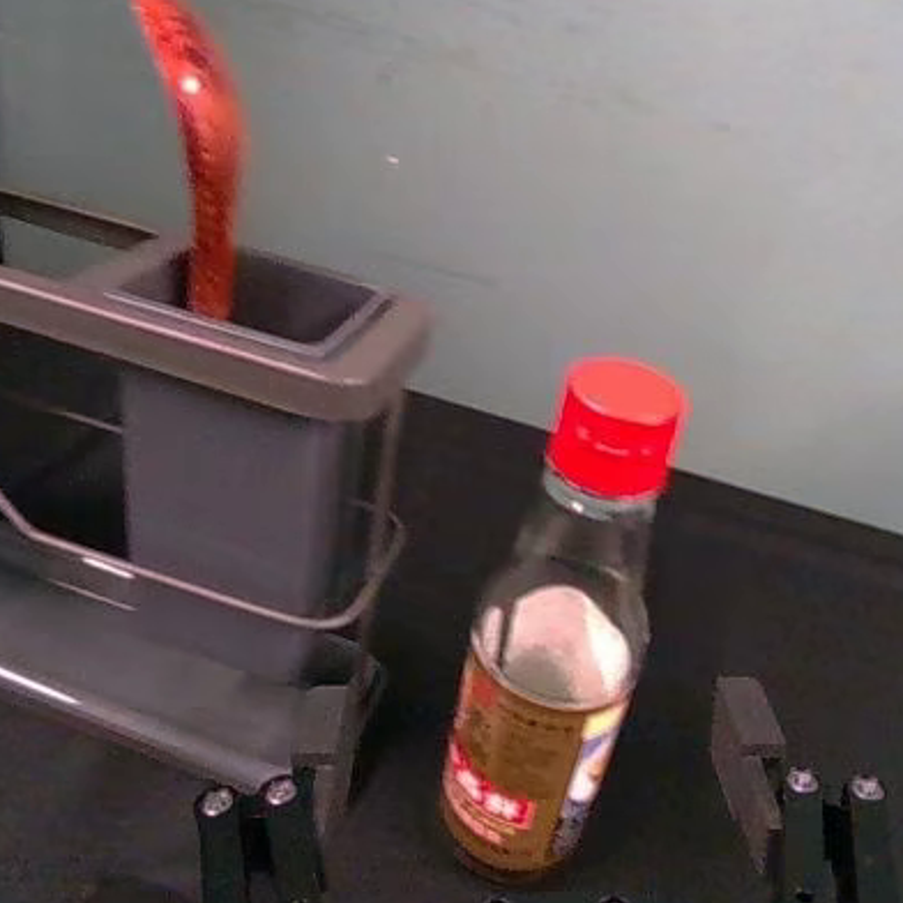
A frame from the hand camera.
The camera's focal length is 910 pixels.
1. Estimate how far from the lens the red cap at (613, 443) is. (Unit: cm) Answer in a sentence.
The z-distance from the camera to the red cap at (613, 443) is 20.7 centimeters.
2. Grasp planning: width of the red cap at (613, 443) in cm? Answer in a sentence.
The true width of the red cap at (613, 443) is 2.7 centimeters.
